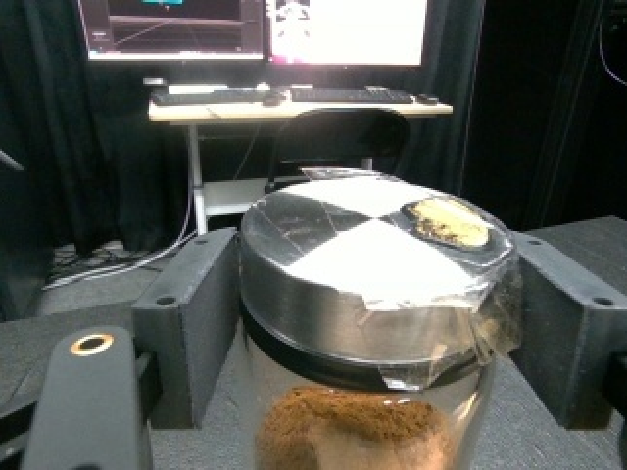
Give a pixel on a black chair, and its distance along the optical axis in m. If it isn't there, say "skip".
(336, 138), 1.25 metres
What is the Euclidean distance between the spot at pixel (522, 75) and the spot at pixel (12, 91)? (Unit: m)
Approx. 1.82 metres.
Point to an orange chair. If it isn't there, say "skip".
skip
